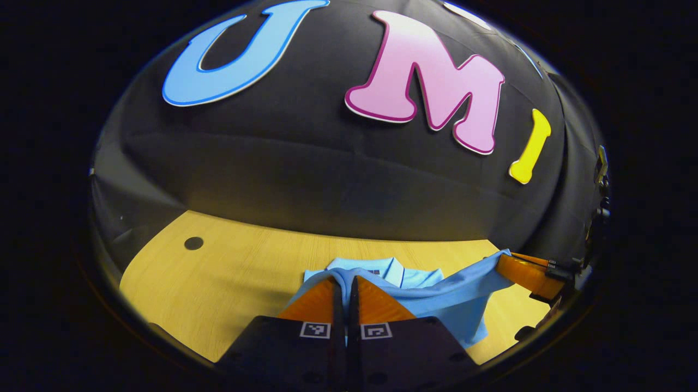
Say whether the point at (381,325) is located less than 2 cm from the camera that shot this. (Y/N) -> N
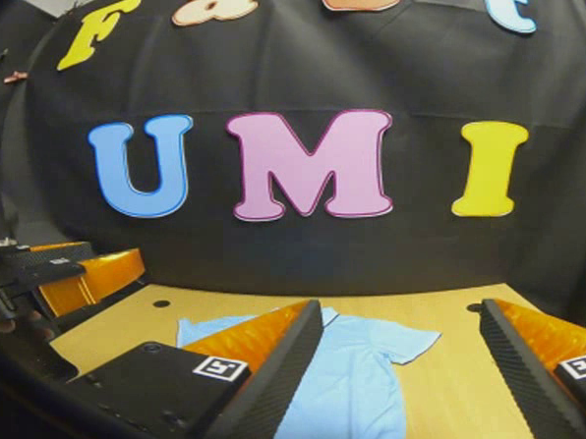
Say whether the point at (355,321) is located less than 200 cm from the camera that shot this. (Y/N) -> Y
